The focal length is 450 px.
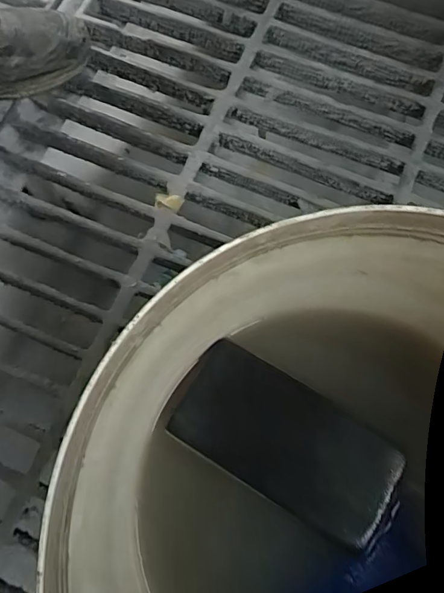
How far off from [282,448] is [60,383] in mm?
257

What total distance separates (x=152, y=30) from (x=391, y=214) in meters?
0.528

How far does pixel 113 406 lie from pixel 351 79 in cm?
50.7

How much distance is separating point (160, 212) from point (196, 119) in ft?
0.419

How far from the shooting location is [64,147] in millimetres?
536

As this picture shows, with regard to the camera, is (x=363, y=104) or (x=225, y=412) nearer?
(x=225, y=412)

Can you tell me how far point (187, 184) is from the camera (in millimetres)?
500

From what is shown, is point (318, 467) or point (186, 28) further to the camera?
point (186, 28)

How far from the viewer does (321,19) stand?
1.889 ft

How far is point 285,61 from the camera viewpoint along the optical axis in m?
0.561

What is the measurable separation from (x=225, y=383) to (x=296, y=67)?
0.452 metres

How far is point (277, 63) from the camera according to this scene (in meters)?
0.563

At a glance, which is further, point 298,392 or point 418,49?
point 418,49

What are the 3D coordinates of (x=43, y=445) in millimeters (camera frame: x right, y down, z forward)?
(-163, 137, 417)

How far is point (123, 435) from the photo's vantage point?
227mm

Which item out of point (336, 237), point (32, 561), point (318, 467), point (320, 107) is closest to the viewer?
point (336, 237)

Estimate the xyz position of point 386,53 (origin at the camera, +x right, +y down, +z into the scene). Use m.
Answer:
(0.207, -0.304, 0.570)

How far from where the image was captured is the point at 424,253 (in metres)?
0.220

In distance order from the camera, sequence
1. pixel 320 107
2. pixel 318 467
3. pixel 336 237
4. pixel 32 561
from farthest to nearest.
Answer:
pixel 320 107, pixel 32 561, pixel 318 467, pixel 336 237

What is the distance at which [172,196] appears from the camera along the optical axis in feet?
1.611

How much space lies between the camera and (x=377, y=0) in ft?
1.919

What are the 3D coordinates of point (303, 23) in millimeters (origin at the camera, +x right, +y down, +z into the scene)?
(102, -345, 574)

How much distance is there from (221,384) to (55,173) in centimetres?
35.0
